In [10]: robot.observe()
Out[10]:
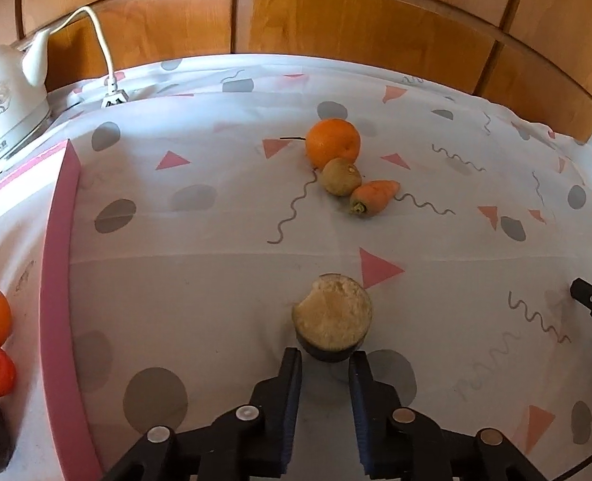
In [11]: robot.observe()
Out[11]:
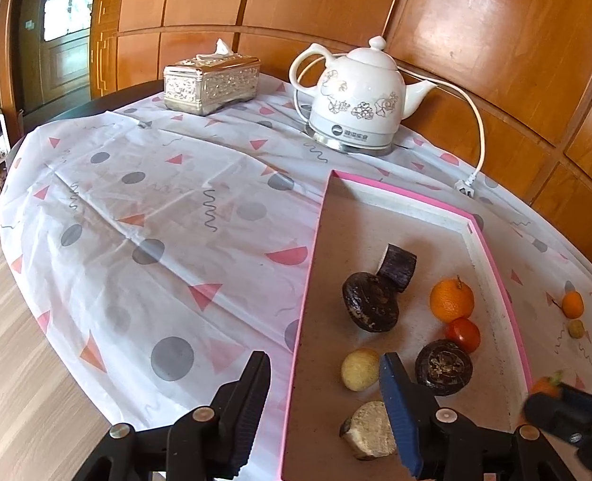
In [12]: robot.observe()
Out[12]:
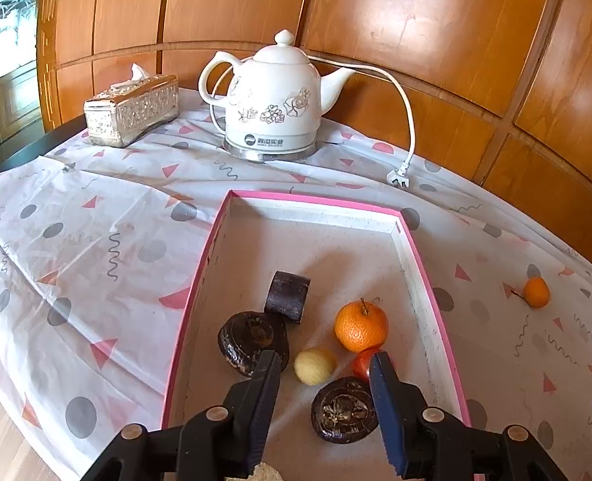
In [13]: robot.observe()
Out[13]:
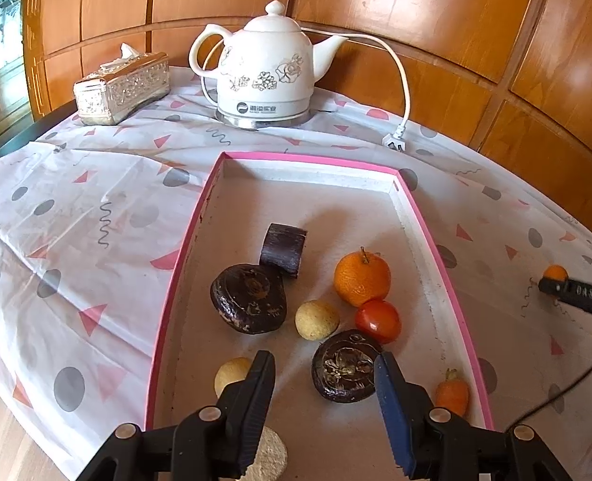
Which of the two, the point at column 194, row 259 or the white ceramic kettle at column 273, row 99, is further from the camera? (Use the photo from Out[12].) white ceramic kettle at column 273, row 99
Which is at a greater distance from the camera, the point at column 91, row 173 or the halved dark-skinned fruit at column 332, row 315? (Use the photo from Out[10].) point at column 91, row 173
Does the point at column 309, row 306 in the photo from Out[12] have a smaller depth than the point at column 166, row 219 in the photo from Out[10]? nope
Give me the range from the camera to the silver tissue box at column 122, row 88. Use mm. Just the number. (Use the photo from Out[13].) 384
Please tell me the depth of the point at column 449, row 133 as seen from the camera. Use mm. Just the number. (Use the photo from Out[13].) 430
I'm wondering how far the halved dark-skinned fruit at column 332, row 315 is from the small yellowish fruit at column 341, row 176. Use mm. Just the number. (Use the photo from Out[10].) 105
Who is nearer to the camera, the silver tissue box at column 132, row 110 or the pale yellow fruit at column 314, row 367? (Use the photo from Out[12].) pale yellow fruit
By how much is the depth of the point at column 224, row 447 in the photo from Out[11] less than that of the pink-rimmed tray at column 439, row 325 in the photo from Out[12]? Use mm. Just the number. 136
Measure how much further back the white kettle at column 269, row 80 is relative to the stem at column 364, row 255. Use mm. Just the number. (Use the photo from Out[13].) 160
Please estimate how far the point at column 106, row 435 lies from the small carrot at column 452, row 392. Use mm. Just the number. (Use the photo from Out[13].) 210
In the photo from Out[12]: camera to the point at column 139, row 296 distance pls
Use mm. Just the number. 215
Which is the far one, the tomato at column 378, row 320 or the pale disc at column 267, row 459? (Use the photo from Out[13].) tomato
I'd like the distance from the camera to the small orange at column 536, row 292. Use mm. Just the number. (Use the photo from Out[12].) 262
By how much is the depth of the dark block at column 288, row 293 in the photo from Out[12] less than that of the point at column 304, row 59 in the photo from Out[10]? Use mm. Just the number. 142
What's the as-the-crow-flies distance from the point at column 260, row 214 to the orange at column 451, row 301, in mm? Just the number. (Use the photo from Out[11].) 191
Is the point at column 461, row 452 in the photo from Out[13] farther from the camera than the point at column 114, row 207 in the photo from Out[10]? nope
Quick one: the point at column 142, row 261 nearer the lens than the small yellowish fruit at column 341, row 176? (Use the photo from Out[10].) yep
